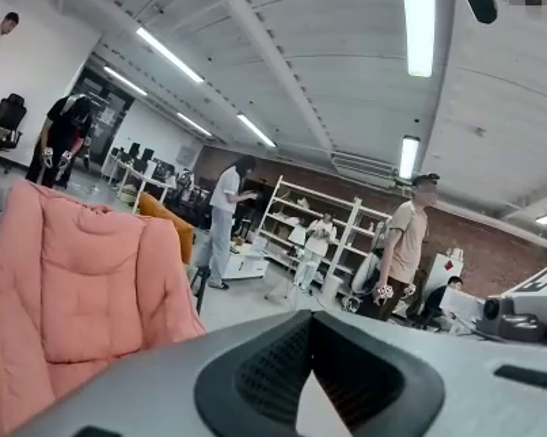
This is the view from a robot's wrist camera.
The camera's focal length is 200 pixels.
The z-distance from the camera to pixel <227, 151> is 221.2 in.
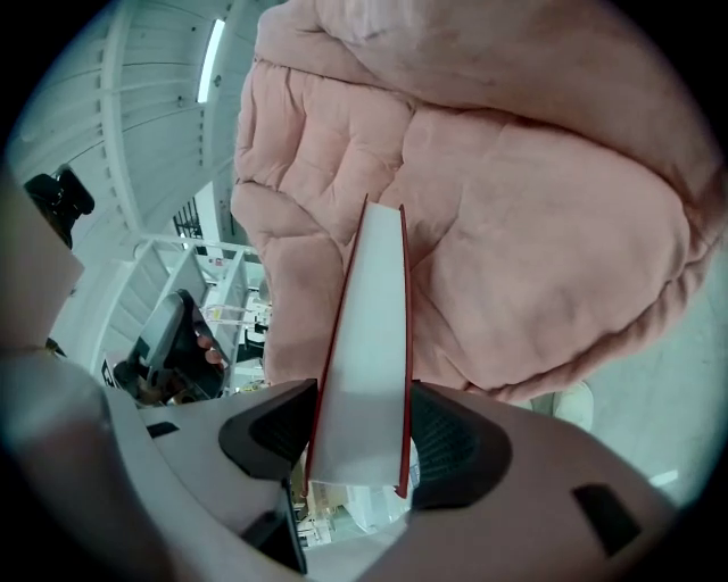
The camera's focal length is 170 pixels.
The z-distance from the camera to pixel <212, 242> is 41.7 in.
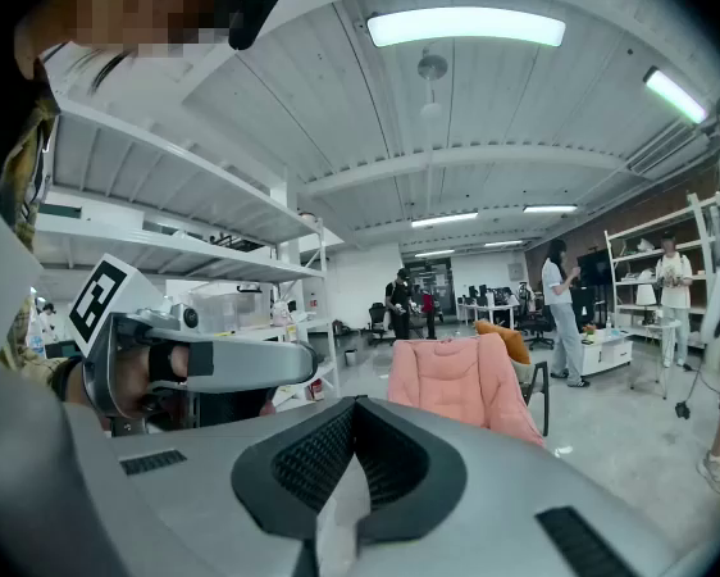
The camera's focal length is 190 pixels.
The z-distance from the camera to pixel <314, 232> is 71.0 in.
